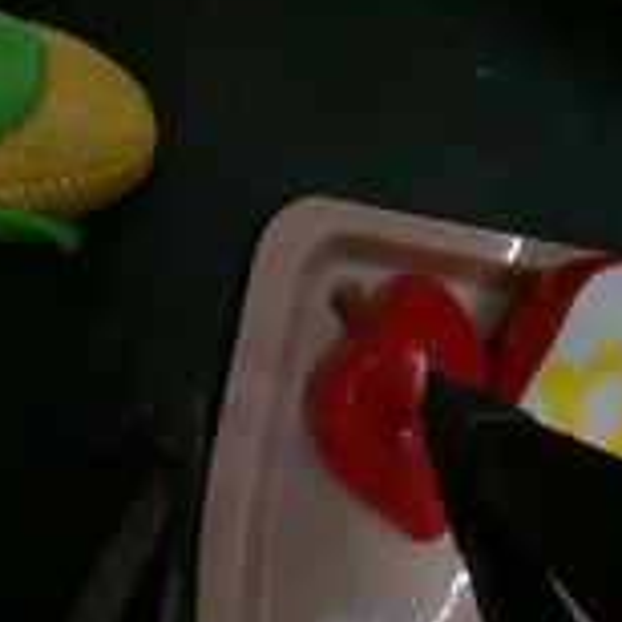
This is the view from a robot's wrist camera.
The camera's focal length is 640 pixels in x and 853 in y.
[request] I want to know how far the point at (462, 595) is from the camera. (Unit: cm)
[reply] Looks like 18.9 centimeters.
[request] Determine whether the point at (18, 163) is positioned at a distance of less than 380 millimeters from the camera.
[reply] Yes
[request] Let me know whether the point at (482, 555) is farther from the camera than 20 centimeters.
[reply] No
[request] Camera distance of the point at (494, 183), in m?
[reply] It's 0.185 meters away.
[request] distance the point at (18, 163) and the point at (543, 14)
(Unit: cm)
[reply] It comes to 14.6 centimeters.
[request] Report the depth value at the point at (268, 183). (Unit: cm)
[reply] Roughly 18.2 centimeters from the viewpoint.
